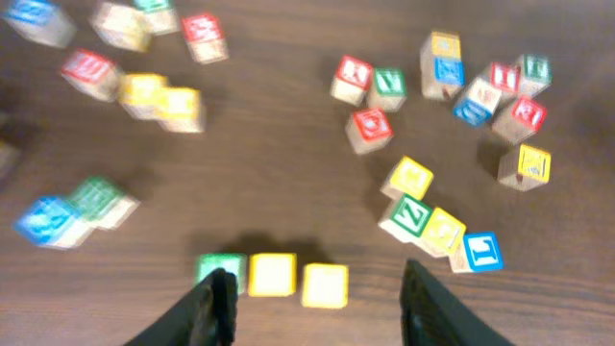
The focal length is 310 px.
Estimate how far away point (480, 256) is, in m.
0.262
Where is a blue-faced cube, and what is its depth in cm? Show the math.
Pixel: (477, 258)
Edges: (472, 233), (477, 271)
Span in the image = √((477 − 472)² + (271 − 233)²) = 38 px
Real span ≈ 3.1 cm
Depth = focal length × real span ÷ span in the image = 310 × 3.1 ÷ 38 = 25.3 cm
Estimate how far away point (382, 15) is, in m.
0.384
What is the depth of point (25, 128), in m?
0.297
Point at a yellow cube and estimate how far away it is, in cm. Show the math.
Pixel: (325, 277)
Edges: (324, 308), (326, 264)
Span in the image = √((326 − 324)² + (308 − 264)²) = 44 px
Real span ≈ 3.2 cm
Depth = focal length × real span ÷ span in the image = 310 × 3.2 ÷ 44 = 22.5 cm
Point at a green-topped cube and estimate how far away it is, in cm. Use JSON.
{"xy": [209, 259], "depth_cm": 24.3}
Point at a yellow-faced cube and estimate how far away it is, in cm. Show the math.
Pixel: (410, 177)
Edges: (399, 197), (419, 163)
Span in the image = √((419 − 399)² + (197 − 163)²) = 39 px
Real span ≈ 3.6 cm
Depth = focal length × real span ÷ span in the image = 310 × 3.6 ÷ 39 = 28.6 cm
